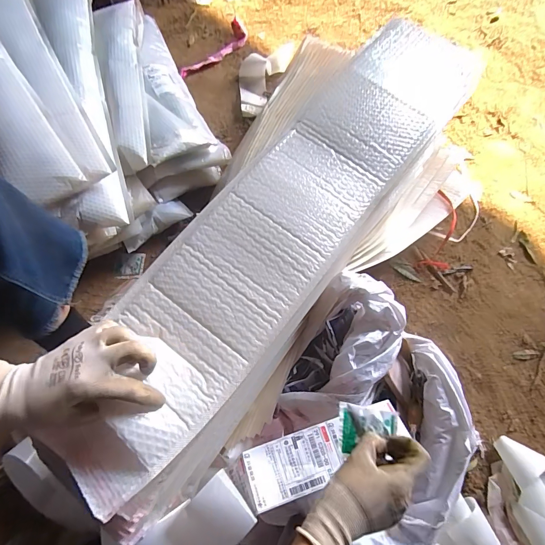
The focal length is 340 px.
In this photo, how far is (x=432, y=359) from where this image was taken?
55.8 centimetres

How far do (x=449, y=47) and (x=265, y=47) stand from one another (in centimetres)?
63.8

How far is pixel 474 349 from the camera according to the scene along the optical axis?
719mm

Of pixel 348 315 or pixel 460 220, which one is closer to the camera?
pixel 348 315

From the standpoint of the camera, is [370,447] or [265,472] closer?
[370,447]

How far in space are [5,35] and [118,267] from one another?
53.0 centimetres

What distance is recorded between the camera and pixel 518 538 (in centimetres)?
60.4

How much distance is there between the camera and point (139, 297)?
417 mm

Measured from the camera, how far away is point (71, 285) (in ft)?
1.87

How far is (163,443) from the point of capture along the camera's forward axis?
339 millimetres

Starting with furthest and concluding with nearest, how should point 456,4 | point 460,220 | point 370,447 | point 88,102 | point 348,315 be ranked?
point 456,4 > point 460,220 > point 88,102 > point 348,315 > point 370,447

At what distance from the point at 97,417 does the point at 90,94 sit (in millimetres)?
694

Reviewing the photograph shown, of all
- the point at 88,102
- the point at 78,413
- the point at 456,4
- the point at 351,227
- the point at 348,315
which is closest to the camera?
the point at 78,413

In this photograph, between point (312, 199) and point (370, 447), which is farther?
point (312, 199)

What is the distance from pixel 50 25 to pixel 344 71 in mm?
681

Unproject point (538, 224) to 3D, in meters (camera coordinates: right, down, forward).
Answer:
(0.637, -0.115, 0.813)

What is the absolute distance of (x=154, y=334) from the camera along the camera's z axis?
15.91 inches

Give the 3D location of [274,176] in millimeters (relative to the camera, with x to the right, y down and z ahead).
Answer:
(3, -132, 467)

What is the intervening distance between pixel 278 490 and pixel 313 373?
194mm

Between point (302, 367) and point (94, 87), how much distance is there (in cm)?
73.9

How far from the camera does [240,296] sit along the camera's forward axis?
1.366ft

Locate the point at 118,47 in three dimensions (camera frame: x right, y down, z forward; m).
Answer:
(-0.357, -0.520, 0.786)

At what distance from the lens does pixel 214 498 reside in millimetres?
436
